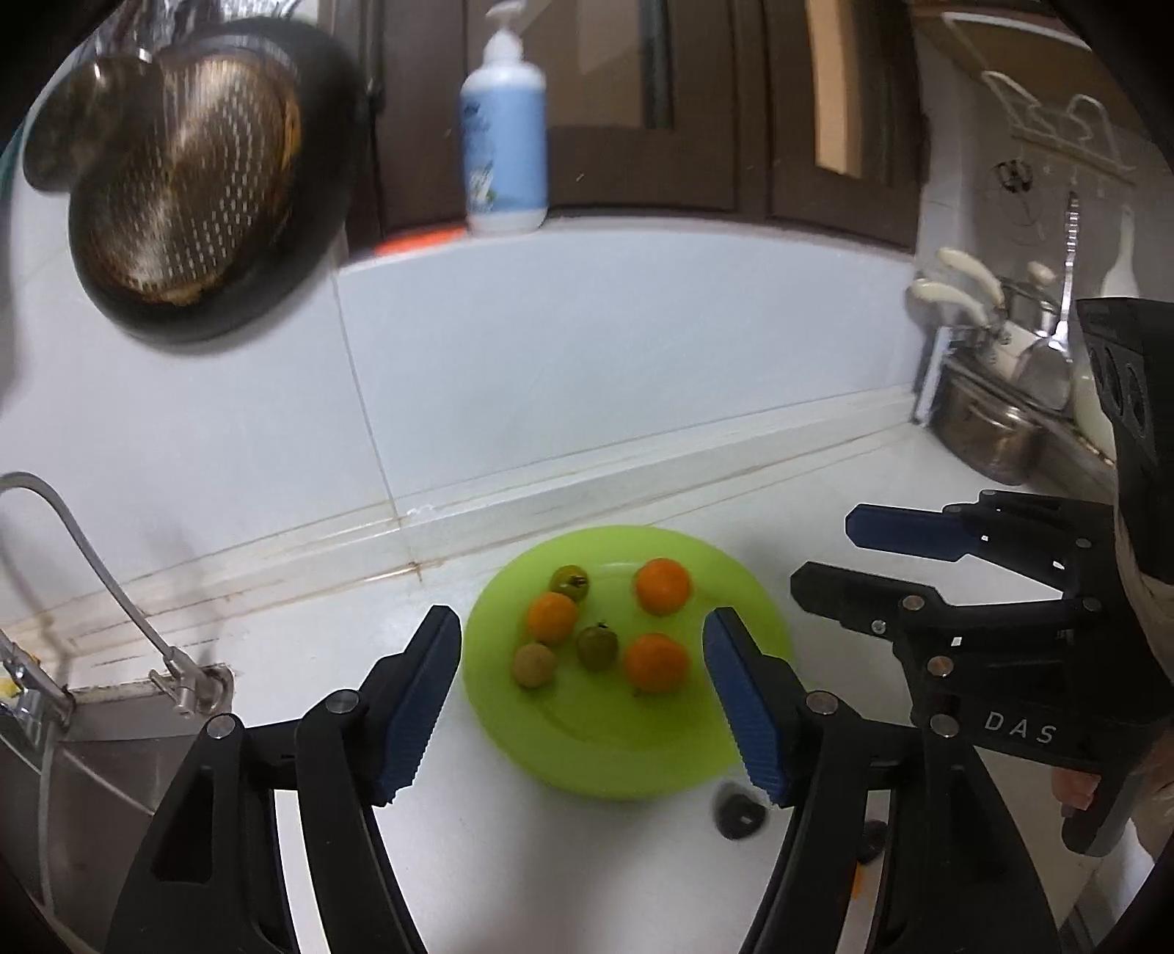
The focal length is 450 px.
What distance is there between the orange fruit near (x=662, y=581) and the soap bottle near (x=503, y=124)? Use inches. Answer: 13.0 inches.
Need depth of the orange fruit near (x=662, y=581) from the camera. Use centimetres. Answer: 30.2 centimetres.
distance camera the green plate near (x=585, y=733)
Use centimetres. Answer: 24.3 centimetres.
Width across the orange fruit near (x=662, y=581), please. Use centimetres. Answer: 3.9 centimetres.
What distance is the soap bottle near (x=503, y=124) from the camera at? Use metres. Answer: 0.216 metres.
